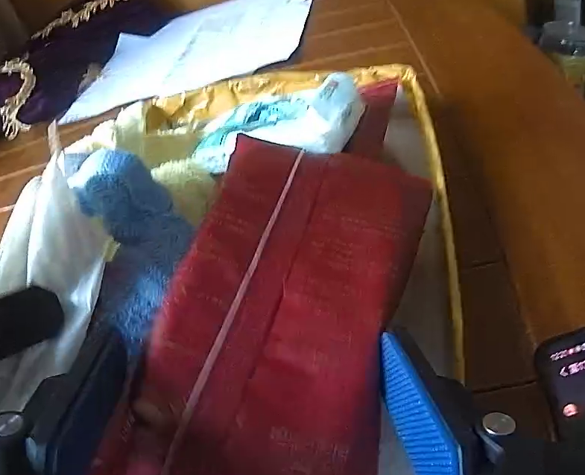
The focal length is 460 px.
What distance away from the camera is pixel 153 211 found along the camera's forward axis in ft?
0.588

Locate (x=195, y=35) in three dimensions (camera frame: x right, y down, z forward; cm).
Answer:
(-11.8, -25.3, 52.5)

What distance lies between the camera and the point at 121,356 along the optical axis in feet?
0.340

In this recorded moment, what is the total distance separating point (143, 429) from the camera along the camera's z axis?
0.329 feet

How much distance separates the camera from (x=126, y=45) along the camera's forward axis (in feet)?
1.900

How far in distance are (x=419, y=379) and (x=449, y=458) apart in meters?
0.024

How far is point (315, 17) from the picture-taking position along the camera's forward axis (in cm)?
47.3

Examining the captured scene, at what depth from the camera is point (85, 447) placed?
7.7 cm

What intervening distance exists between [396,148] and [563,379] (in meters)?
0.149

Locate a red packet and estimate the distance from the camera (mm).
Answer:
(278, 356), 113 mm

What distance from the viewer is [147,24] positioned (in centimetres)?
59.7

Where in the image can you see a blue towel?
(133,207)

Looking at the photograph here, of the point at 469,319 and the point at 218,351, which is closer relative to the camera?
the point at 218,351

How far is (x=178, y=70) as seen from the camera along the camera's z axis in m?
0.461

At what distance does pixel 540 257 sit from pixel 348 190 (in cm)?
11.1

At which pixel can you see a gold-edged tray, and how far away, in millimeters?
(446, 221), 173 millimeters

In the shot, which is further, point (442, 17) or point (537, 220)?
point (442, 17)

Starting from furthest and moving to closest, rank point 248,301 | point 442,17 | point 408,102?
point 442,17 > point 408,102 > point 248,301

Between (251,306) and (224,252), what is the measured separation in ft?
0.062

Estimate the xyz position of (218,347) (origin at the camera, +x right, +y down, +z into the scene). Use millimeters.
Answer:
(-18, 28, 114)
